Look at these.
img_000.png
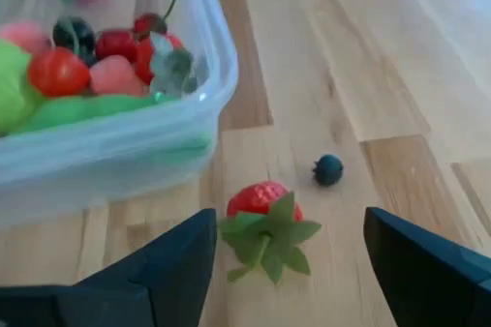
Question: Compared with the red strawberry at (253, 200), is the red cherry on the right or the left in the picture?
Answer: left

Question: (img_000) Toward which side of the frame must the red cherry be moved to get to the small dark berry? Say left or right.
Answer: right

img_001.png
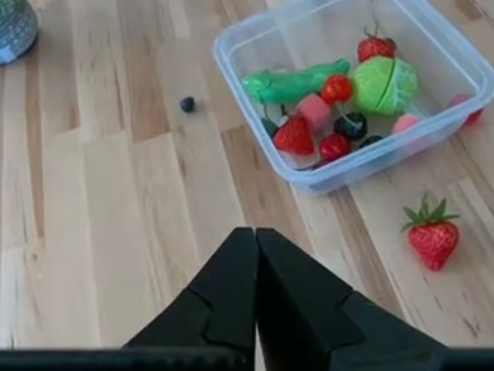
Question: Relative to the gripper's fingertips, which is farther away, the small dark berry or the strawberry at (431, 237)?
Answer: small dark berry

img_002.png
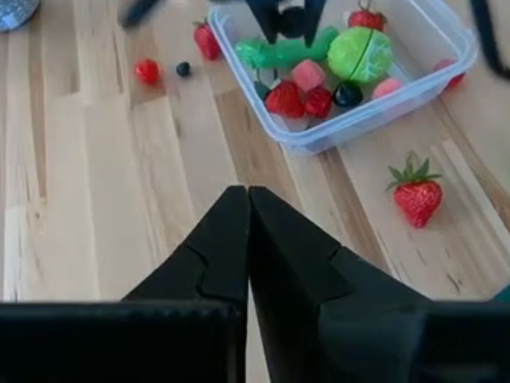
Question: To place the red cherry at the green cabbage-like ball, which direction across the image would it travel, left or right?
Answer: right

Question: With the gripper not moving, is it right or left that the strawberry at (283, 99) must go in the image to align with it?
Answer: left

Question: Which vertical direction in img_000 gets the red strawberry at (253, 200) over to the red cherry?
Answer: up

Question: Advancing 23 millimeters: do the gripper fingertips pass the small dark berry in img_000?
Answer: No

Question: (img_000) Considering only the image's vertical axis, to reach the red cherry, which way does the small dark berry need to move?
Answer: up

